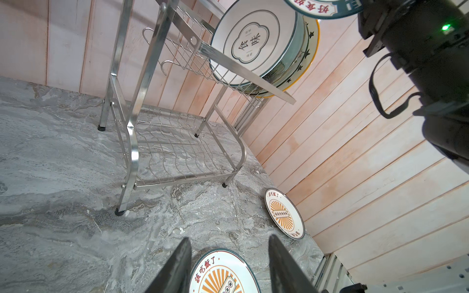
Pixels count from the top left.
Which side edge, left or right, could the dish rack at pixel (132, 152) reach only after the longer sideways trip?
=> right
Which way does the dish rack at pixel (132, 152) travel if it's shoved outward, away from the photo's middle, left or right?
=> left
